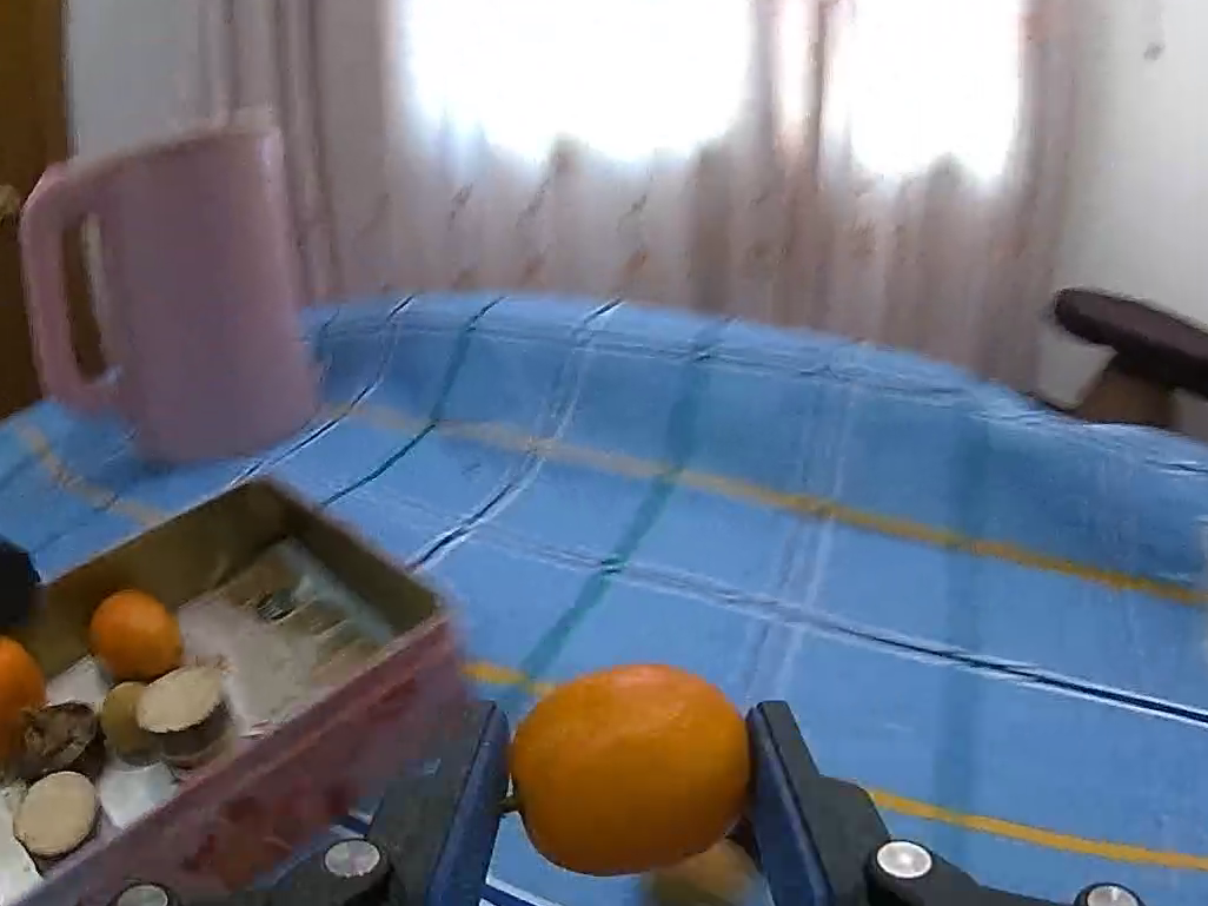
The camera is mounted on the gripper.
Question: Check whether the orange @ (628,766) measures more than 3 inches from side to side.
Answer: nope

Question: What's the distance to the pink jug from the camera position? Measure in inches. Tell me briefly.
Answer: The pink jug sits about 14.7 inches away.

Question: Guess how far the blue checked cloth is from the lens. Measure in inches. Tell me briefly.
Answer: 12.1 inches, roughly.

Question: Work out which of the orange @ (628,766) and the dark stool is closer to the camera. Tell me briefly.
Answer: The nearer one is the orange.

